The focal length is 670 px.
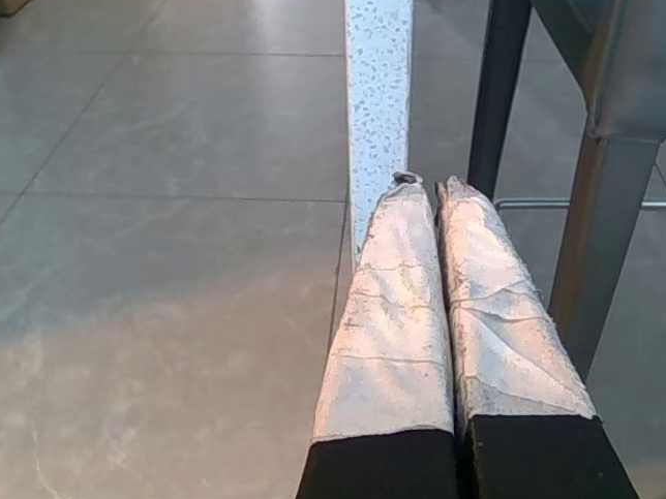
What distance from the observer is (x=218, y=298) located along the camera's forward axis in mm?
1069

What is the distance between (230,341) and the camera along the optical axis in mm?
1002

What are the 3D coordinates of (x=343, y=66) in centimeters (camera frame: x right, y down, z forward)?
(2.9, -45.4, 165.4)

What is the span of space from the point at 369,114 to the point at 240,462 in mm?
559

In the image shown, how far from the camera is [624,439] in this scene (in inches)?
33.42

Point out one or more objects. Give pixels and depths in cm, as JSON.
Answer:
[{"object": "grey stool leg", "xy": [601, 251], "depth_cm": 46.6}]

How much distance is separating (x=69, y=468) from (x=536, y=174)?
955 mm

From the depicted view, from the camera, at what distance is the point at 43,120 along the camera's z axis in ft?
4.926

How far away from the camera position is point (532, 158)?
1346mm

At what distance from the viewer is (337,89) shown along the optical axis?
5.165ft

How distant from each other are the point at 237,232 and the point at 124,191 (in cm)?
26.4

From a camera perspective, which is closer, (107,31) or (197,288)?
(197,288)

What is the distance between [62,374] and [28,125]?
2.442 ft

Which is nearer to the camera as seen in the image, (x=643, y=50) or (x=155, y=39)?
(x=643, y=50)

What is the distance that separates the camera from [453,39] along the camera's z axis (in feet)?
5.788

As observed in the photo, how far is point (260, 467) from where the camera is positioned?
2.765 feet

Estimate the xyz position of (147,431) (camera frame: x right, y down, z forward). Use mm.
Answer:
(-240, 237, 889)

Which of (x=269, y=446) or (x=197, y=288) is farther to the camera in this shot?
(x=197, y=288)
